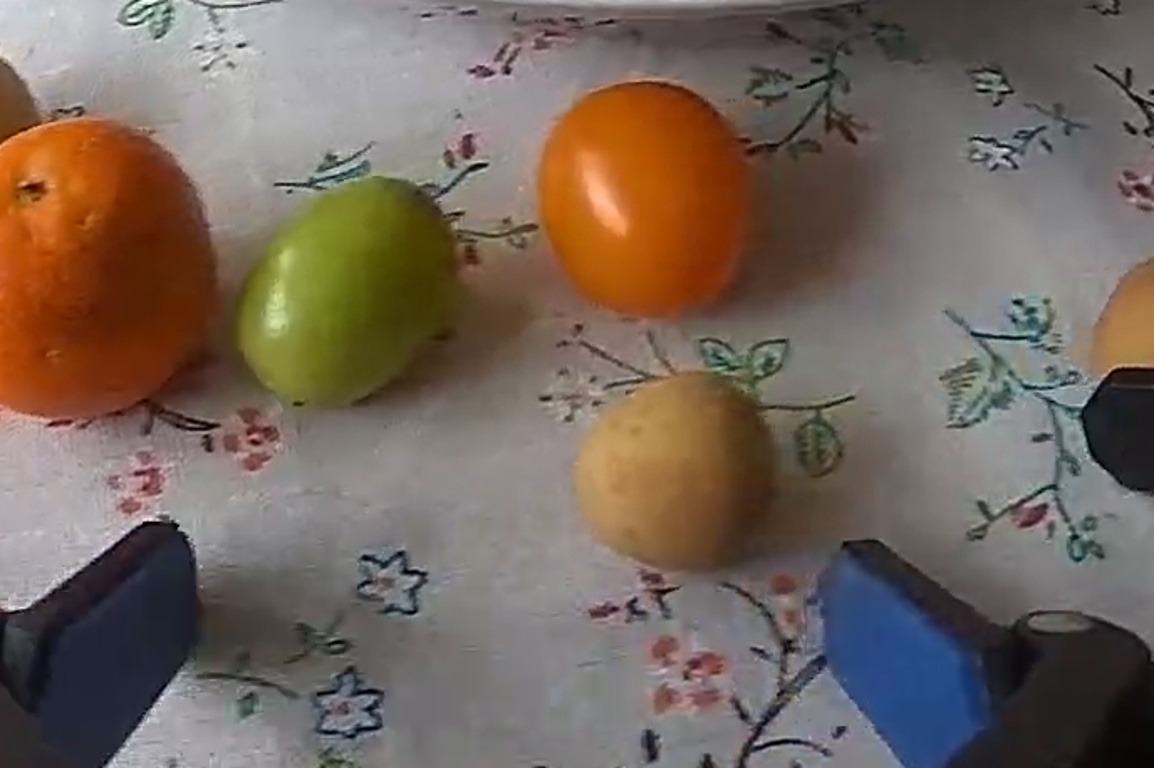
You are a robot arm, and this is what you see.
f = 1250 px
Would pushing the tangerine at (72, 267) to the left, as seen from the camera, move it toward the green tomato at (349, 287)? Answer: No
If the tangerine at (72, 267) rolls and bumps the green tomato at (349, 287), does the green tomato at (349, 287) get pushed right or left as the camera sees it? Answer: Right
